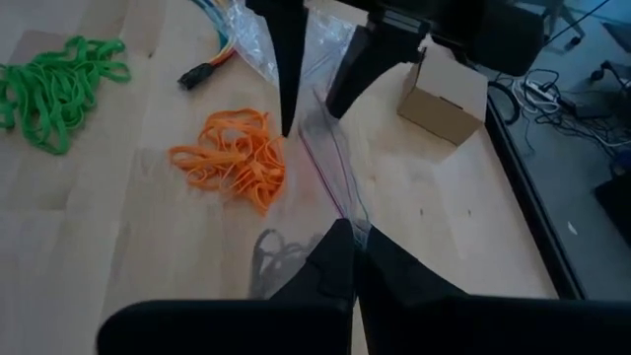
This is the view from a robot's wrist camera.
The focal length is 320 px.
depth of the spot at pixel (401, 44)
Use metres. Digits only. 0.160
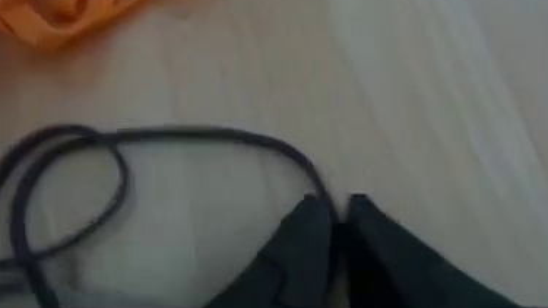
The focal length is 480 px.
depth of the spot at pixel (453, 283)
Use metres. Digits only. 0.065
